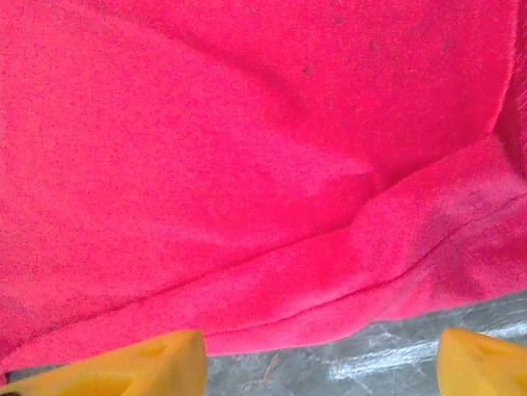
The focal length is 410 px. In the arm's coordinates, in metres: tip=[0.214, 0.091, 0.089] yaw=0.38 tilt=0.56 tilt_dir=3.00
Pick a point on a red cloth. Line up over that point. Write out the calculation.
Red cloth: pixel (264, 149)
Where the gripper would land: (408, 257)
Error right in the image ≈ -0.066 m
Error up in the image ≈ 0.038 m
Image right, in the arm's axes = (cos(yaw), sin(yaw)) = (cos(0.38), sin(0.38)) = (0.929, 0.371)
Image up, in the arm's axes = (-sin(yaw), cos(yaw)) = (-0.371, 0.929)
Move = error right · image right + error up · image up = -0.066 · (0.929, 0.371) + 0.038 · (-0.371, 0.929) = (-0.075, 0.011) m
New position = tip + move = (0.214, 0.091) + (-0.075, 0.011) = (0.139, 0.102) m
Length of the move = √((-0.075)² + 0.011²) = 0.076 m
Already lined up (within 0.02 m)? 0.076 ≥ 0.02, so no
